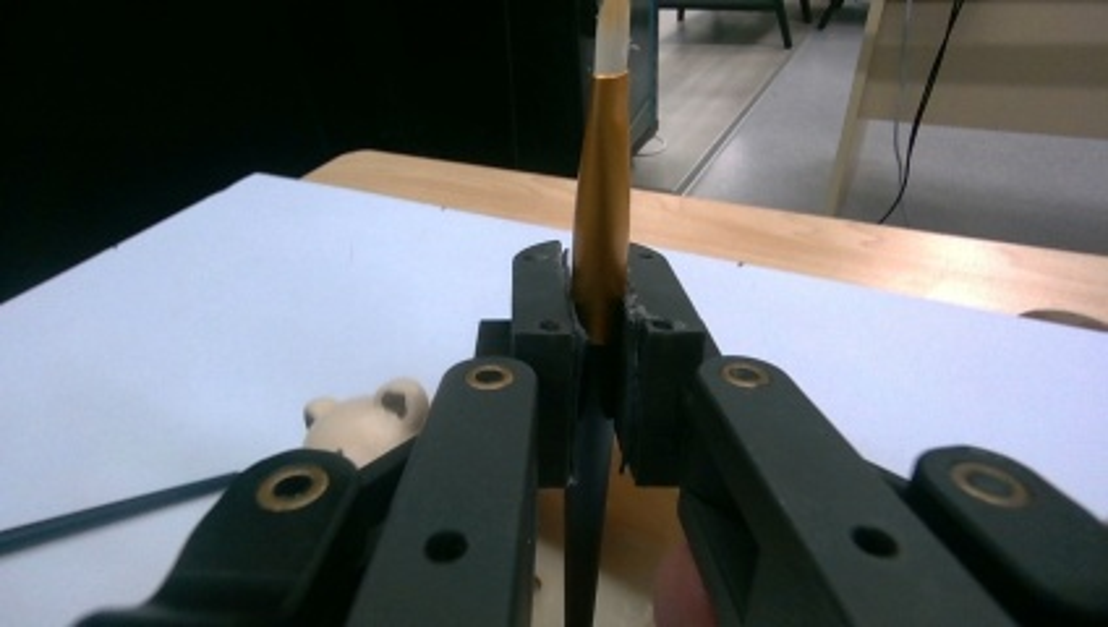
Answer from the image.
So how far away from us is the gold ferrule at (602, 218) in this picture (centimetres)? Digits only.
9.0
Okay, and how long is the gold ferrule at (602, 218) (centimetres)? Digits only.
4.2
